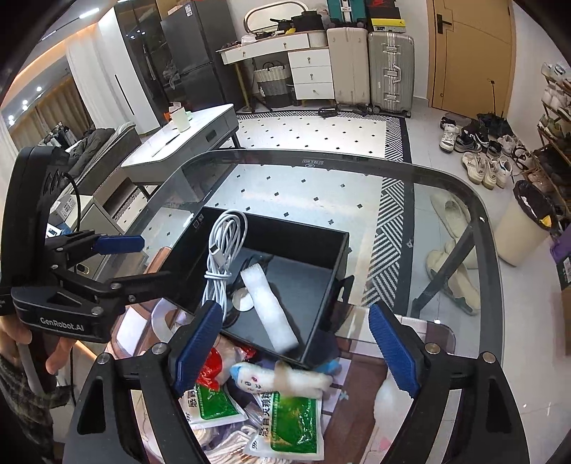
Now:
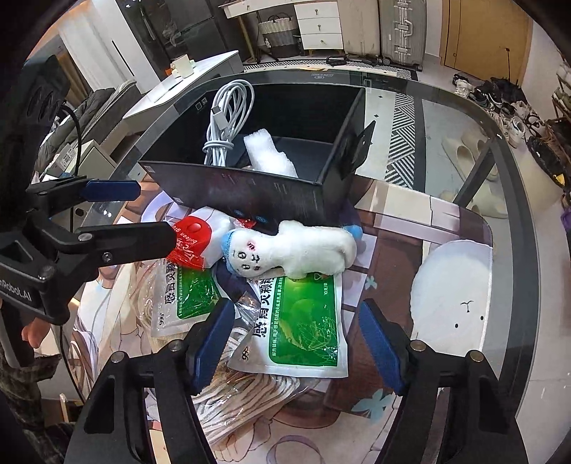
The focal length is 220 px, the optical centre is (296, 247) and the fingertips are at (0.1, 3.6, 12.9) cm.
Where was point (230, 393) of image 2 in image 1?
out of view
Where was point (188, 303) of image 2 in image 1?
[208, 409]
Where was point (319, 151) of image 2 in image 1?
[307, 277]
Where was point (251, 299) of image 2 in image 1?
[256, 408]
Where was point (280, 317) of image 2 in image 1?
[277, 421]
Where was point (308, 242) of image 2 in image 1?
[295, 382]
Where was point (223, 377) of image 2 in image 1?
[238, 456]
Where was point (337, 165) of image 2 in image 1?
[321, 325]
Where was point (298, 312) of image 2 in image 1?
[290, 418]
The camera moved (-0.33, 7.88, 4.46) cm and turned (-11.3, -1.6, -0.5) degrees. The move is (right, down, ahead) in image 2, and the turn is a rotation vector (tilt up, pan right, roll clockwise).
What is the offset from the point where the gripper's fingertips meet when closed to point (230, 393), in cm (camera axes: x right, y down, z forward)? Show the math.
Same point in image 1: out of view, so can't triangulate
Depth by eye ≈ 11.2 cm
Right of the camera ≈ -4.2 cm
Down from the camera ≈ 9.3 cm
Offset = (right, down, depth) − fingertips = (-4.2, 9.3, 11.2) − (0.1, 3.6, 12.9) = (-4.3, 5.7, -1.7) cm
Is that point where the fingertips would close? no
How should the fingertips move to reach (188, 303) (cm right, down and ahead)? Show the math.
Same point in image 1: (208, 409)
Lens distortion: too large to triangulate
Depth by eye ≈ 13.7 cm
Right of the camera ≈ -7.5 cm
Down from the camera ≈ 4.0 cm
Offset = (right, down, depth) − fingertips = (-7.5, 4.0, 13.7) − (0.1, 3.6, 12.9) = (-7.6, 0.4, 0.8) cm
Is that point where the fingertips would close? no
